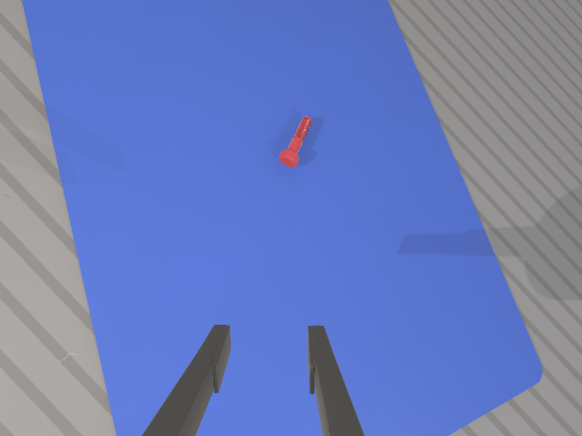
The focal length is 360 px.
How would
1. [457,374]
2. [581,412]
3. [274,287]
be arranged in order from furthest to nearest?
[581,412]
[457,374]
[274,287]

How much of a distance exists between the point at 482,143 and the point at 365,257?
16.9cm

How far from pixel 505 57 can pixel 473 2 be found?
6.8 centimetres

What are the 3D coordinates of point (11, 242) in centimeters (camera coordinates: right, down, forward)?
(-15.7, 1.4, 20.4)

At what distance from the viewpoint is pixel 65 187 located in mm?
218

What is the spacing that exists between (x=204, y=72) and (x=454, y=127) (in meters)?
0.221

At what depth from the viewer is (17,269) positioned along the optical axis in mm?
202

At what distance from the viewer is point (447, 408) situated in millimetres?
252

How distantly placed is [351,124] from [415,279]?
0.131 meters

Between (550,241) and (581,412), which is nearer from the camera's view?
(581,412)

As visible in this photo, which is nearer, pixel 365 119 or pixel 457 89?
pixel 365 119

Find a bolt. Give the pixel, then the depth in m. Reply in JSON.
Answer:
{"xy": [296, 143], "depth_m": 0.260}

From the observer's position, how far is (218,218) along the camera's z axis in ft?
0.787

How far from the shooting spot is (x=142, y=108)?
0.245 m

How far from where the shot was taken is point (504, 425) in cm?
26.3

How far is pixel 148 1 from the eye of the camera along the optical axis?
0.877 feet

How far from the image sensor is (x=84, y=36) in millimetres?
246

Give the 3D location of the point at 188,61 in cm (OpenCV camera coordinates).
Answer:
(-7.5, -11.4, 26.4)
